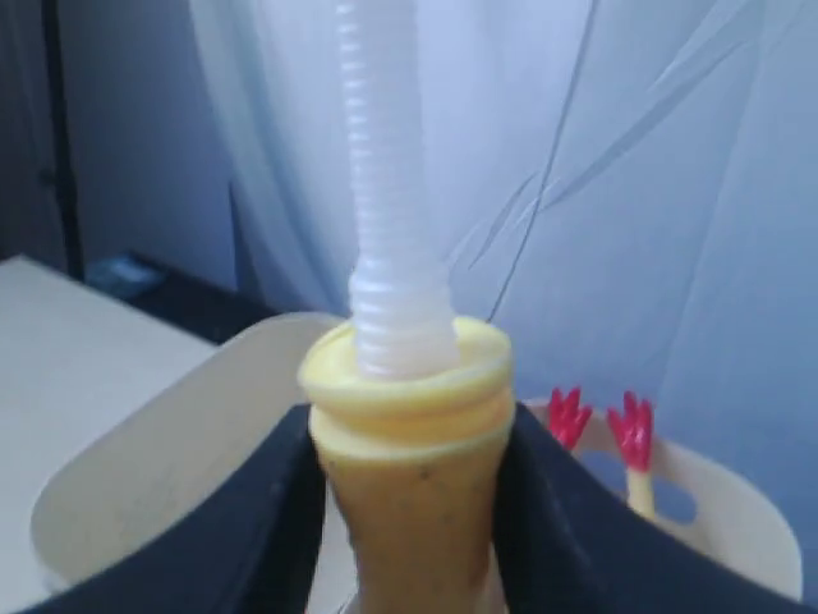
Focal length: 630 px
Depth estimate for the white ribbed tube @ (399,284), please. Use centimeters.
8.9 centimeters
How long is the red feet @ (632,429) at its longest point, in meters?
0.047 meters
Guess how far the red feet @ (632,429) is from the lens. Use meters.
0.398 meters
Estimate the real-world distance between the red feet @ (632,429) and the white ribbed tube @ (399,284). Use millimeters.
353 millimeters
